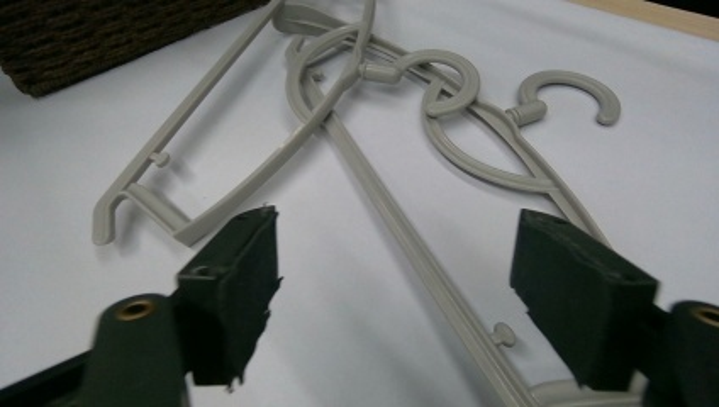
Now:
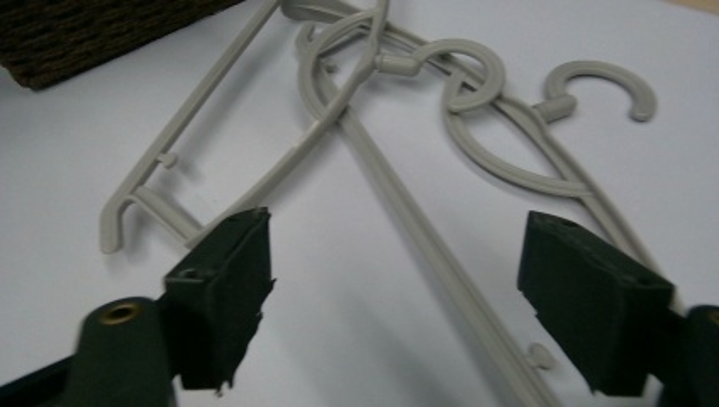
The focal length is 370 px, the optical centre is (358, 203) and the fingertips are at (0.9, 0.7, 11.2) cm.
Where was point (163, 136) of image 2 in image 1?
[157, 137]
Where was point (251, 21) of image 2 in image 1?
[243, 33]
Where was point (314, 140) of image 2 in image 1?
[299, 142]
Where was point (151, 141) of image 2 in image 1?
[145, 141]
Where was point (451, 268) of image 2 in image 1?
[428, 260]
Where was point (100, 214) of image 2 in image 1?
[94, 209]
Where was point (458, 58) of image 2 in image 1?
[437, 67]
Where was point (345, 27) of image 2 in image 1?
[331, 40]
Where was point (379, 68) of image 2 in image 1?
[362, 76]
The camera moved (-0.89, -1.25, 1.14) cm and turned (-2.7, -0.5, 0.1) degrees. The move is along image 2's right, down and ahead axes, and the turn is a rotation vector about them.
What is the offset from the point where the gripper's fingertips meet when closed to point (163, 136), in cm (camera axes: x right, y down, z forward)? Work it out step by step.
Match in image 1: (157, 137)
Lens distortion: small
With the camera's turn undone = (157, 137) rotated by (2.7, 0.5, -0.1) degrees = (159, 120)
Disparity in y = 120 - 136 = -16 px
Pixels from centre = 120 - 203 = -83 px
Depth = (focal length · move down - pixels from centre · move ahead) / disparity = (370 · (-1.25) - (-83) · 1.14) / (-16) = (-462.5 - (-94.62)) / (-16) = -367.88 / (-16) = 23.0 cm
Right of the camera = (x - centre x) · depth / focal length = (163 - 358) · 23.0 / 370 = -12.1 cm
Down from the camera = (y - centre y) · depth / focal length = (136 - 203) · 23.0 / 370 = -4.2 cm
Offset = (right, down, depth) - fingertips = (-12.1, -4.2, 23.0) - (0.9, 0.7, 11.2) = (-13.0, -4.9, 11.8) cm
If I closed now, would that point be between the fingertips? no
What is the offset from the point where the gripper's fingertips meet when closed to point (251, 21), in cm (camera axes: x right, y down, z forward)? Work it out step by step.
Match in image 1: (243, 33)
Lens distortion: small
With the camera's turn undone = (243, 33) rotated by (2.7, 0.5, -0.1) degrees = (244, 12)
Disparity in y = 12 - 21 = -9 px, too small to triangulate
Depth by eye ≈ 29.9 cm
Right of the camera = (x - centre x) · depth / focal length = (251 - 358) · 29.9 / 370 = -8.6 cm
Down from the camera = (y - centre y) · depth / focal length = (21 - 203) · 29.9 / 370 = -14.7 cm
Offset = (right, down, depth) - fingertips = (-8.6, -14.7, 29.9) - (0.9, 0.7, 11.2) = (-9.5, -15.4, 18.7) cm
If I closed now, would that point be between the fingertips? no
